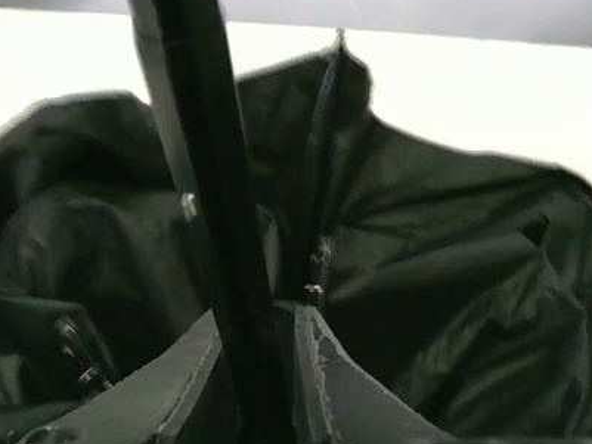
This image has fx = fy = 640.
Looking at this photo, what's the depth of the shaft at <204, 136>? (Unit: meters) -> Somewhere near 0.085 meters.
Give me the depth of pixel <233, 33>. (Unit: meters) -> Estimated at 0.655 meters.
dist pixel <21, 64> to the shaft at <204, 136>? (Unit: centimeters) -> 62.1 centimeters
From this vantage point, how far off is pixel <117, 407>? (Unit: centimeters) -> Approximately 8.4 centimeters.
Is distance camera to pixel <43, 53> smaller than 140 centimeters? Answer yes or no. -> Yes.
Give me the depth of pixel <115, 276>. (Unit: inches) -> The camera is 11.3 inches from pixel <115, 276>.
